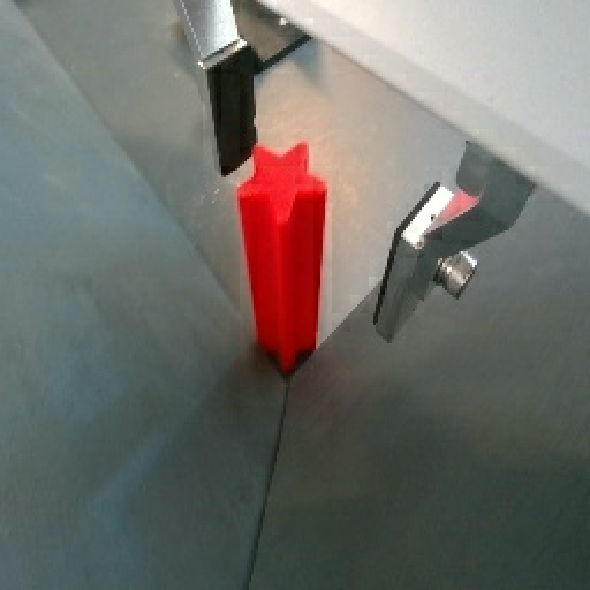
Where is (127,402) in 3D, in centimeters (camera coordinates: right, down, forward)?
(-6.0, 3.0, 13.4)

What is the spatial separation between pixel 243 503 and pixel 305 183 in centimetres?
9.4

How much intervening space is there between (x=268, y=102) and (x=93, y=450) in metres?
0.277

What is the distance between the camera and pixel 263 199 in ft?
0.450

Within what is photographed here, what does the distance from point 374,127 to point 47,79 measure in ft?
0.913

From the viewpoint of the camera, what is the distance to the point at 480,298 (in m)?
0.154

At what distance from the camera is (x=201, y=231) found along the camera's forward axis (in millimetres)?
265

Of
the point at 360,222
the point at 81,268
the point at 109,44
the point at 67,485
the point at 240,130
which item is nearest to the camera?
the point at 67,485

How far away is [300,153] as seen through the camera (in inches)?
5.80

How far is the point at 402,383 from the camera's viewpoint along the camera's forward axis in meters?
0.143

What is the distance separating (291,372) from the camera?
0.677ft

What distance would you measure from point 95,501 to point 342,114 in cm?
29.0

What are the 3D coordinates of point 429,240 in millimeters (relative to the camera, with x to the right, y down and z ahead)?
(42, -12, 108)

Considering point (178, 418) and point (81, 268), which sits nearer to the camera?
point (178, 418)

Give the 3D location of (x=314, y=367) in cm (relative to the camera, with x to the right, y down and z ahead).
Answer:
(1.4, 3.0, 19.7)

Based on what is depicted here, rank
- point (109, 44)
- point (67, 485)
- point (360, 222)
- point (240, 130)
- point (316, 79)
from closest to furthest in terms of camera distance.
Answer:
point (67, 485)
point (240, 130)
point (360, 222)
point (316, 79)
point (109, 44)

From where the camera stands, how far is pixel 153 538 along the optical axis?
10.8 cm

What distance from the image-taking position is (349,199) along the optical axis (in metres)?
0.275

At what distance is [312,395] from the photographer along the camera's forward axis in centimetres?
17.7

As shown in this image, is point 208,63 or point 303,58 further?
point 303,58

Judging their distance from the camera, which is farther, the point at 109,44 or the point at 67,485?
the point at 109,44

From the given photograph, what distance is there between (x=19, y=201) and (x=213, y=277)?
0.105 meters
